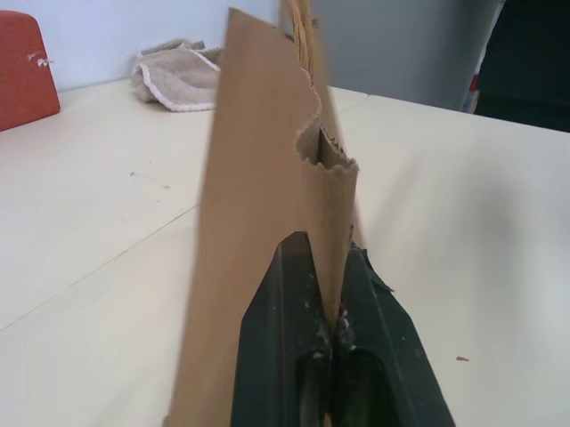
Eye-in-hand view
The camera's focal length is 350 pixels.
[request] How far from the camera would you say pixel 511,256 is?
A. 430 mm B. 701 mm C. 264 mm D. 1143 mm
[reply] C
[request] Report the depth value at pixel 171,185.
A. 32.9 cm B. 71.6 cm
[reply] A
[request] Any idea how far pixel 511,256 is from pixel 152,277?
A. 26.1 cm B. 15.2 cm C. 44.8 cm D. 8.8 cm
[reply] A
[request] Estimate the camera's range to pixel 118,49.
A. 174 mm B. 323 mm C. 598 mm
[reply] C
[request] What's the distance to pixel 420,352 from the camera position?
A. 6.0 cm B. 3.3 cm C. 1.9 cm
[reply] A
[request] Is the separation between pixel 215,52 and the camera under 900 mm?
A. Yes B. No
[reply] A
